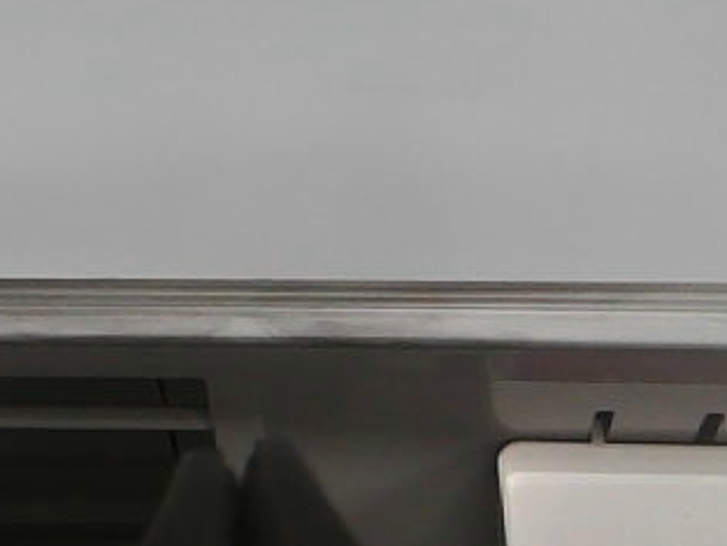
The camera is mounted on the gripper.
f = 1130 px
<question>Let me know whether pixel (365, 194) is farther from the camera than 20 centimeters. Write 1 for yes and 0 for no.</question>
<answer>1</answer>
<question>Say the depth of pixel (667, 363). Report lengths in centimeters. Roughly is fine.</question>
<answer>35</answer>
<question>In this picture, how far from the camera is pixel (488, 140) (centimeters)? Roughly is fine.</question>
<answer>32</answer>
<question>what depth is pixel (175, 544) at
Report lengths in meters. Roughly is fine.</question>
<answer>0.09</answer>
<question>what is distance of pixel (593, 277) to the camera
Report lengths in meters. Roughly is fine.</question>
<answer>0.33</answer>
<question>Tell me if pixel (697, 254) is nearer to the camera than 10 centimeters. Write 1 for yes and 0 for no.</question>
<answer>0</answer>
